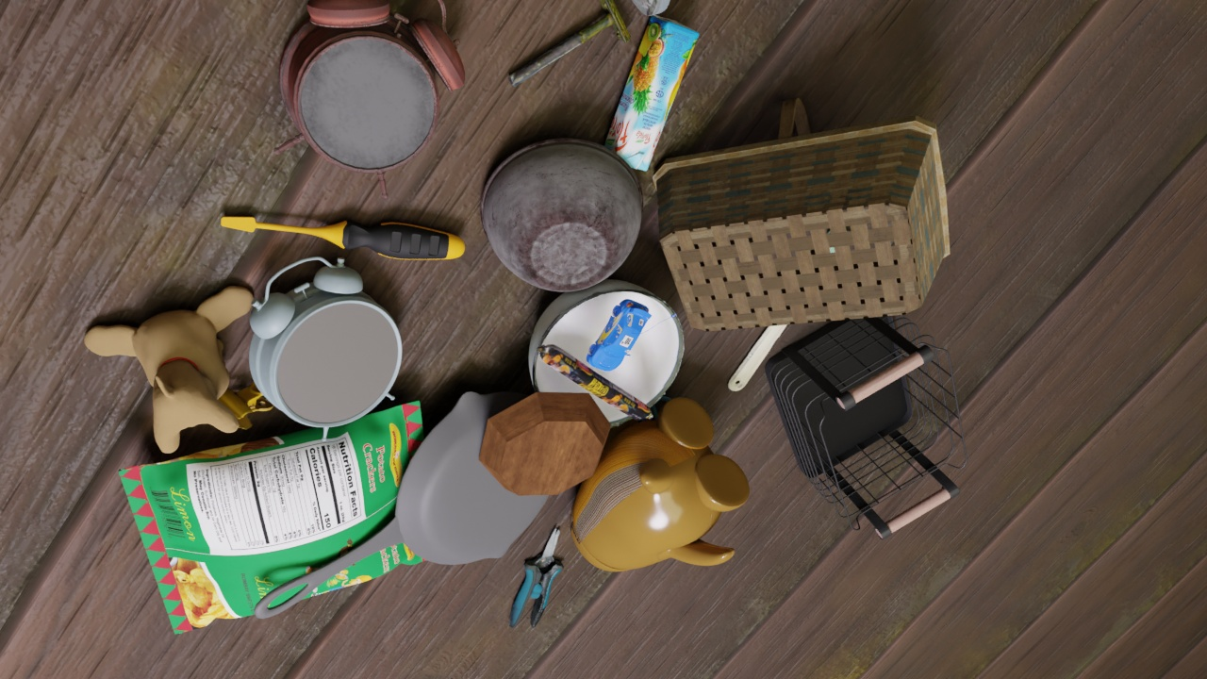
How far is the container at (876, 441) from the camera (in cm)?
99.1
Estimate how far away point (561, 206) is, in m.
0.715
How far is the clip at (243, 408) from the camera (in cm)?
76.7
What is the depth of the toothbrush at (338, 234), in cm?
72.4
